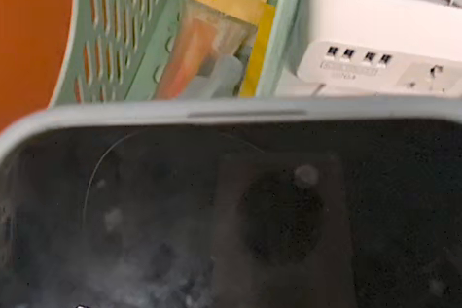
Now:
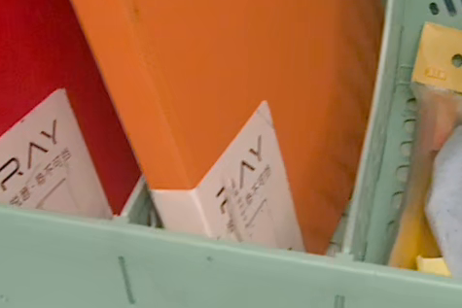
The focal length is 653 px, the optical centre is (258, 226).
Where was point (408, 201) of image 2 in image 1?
hidden
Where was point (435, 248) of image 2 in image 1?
hidden
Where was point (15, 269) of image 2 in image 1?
out of view
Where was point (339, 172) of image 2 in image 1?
hidden
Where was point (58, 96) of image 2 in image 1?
out of view
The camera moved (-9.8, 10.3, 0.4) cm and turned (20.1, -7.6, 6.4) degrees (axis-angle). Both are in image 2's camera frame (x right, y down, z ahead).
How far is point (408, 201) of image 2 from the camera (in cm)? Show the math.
Match in image 1: hidden, so can't triangulate
Depth by eye ≈ 33.5 cm
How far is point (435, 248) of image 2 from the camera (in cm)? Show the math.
Match in image 1: hidden, so can't triangulate
Depth by eye ≈ 31.3 cm
